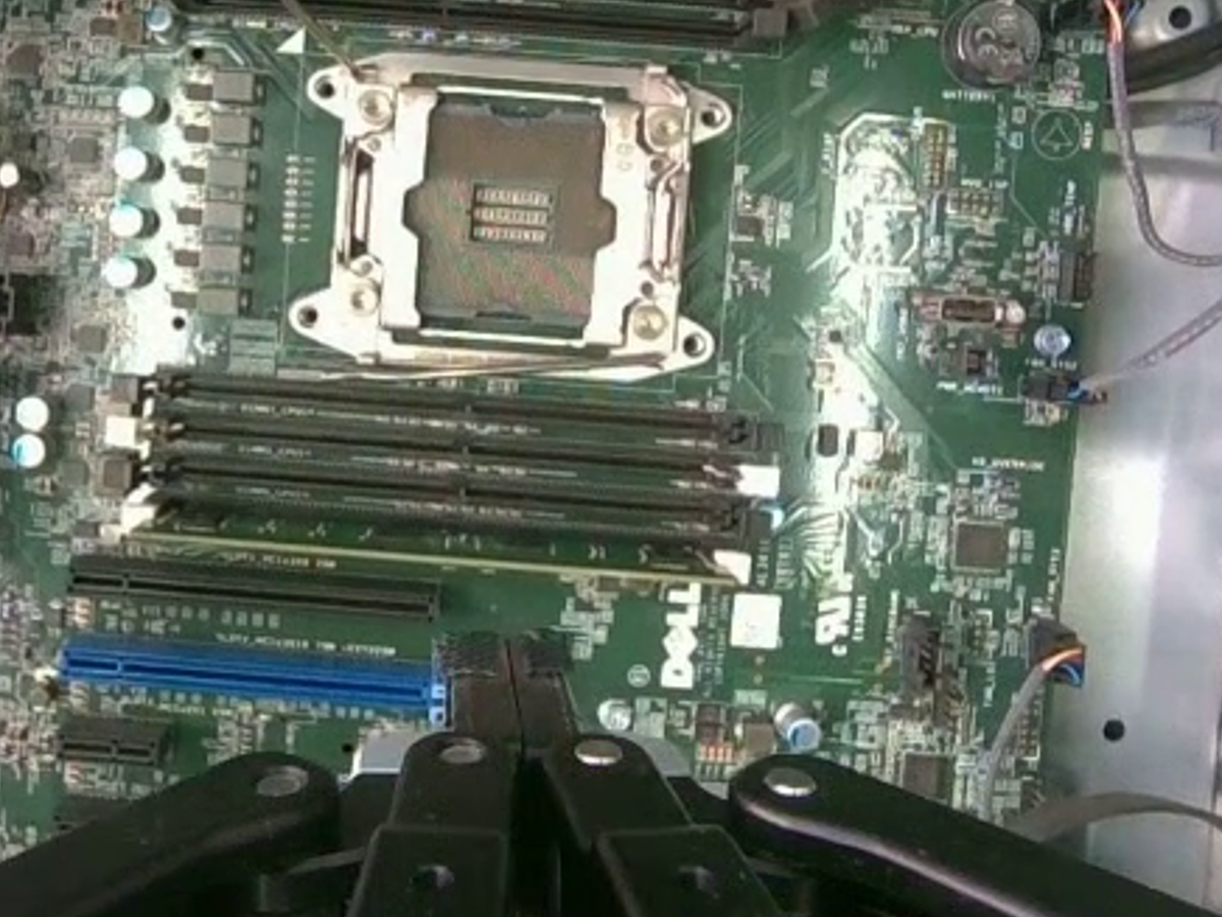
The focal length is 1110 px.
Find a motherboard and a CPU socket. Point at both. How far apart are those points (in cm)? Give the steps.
Motherboard: at (433, 256), depth ≈ 26.8 cm
CPU socket: at (514, 192), depth ≈ 26.8 cm
Gap in the image plane ≈ 2.5 cm
Depth gap = 26.8 - 26.8 = 0.0 cm
Straight-line distance = sqrt(gap in the image plane^2 + depth gap^2) = sqrt(2.5^2 + 0.0^2) = 2.5 cm
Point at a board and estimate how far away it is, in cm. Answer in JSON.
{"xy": [881, 197], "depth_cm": 26.9}
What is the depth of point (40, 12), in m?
0.272
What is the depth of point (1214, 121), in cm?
28.4
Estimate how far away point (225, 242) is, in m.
0.267
